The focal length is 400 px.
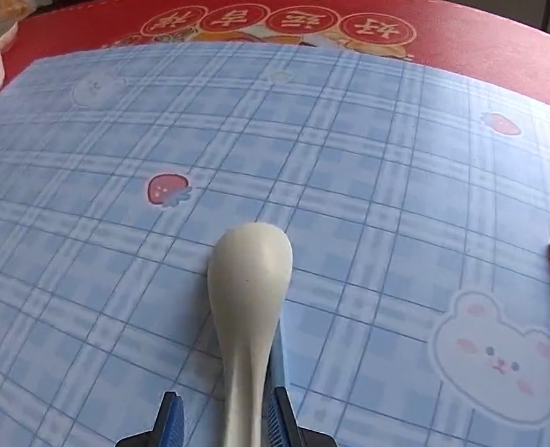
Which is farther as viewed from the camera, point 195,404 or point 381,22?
point 381,22

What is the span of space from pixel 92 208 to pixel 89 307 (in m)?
0.069

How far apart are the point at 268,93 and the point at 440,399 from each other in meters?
0.218

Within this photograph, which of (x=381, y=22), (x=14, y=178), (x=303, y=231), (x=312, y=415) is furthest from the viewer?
(x=381, y=22)

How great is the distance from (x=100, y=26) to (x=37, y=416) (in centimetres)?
47.7

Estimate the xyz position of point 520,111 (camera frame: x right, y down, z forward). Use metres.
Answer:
(0.184, -0.094, 0.251)

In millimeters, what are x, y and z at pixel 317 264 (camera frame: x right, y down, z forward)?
(19, 18, 179)

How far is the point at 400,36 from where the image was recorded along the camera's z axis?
0.328m

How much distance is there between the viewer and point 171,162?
23.4 centimetres

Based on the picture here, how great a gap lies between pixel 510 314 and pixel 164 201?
18.4 cm

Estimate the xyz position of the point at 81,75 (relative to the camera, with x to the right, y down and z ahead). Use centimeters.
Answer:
(-18.1, -15.6, 34.5)

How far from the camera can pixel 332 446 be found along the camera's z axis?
0.275ft

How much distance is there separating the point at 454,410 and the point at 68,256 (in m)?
0.203

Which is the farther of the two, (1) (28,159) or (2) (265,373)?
(1) (28,159)

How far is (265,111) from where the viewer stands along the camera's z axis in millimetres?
258

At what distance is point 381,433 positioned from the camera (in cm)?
12.9

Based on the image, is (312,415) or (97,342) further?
(97,342)

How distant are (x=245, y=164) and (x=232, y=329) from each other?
0.348 ft

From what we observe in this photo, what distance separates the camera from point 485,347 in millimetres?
147

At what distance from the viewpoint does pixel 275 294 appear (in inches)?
6.17

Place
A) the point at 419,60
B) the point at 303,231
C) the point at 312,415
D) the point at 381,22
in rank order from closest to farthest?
1. the point at 312,415
2. the point at 303,231
3. the point at 419,60
4. the point at 381,22

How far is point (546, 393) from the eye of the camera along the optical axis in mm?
130

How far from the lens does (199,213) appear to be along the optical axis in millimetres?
204
